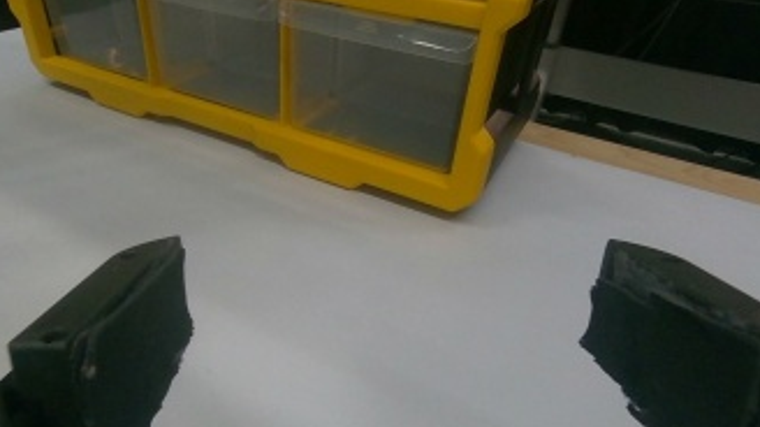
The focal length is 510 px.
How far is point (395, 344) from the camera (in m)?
0.22
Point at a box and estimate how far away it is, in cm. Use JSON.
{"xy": [381, 66], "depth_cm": 28.3}
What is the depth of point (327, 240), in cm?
27.9
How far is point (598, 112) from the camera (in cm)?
167.1
